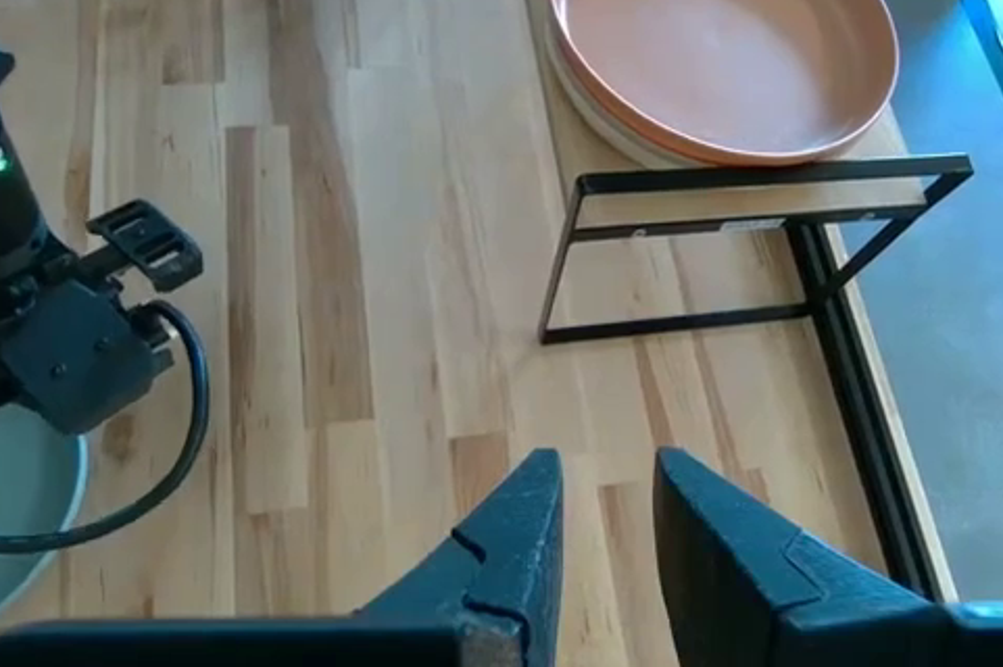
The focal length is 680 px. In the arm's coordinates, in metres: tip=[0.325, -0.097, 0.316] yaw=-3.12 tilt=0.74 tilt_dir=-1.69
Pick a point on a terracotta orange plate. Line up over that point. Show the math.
Terracotta orange plate: at (741, 69)
Where the gripper would land: (501, 588)
Offset right in the image ≈ 0.118 m
Offset up in the image ≈ 0.267 m
Image right, in the arm's axes = (cos(yaw), sin(yaw)) = (cos(-3.12), sin(-3.12)) = (-1.000, -0.022)
Image up, in the arm's axes = (-sin(yaw), cos(yaw)) = (0.022, -1.000)
Move = offset right * image right + offset up * image up = 0.118 * (-1.000, -0.022) + 0.267 * (0.022, -1.000) = (-0.112, -0.270) m
Target = tip + move = (0.325, -0.097) + (-0.112, -0.270) = (0.213, -0.367) m
Distance to move = sqrt((-0.112)^2 + (-0.270)^2) = 0.292 m
Lined up to begin with (within 0.02 m)? 0.292 >= 0.02, so no
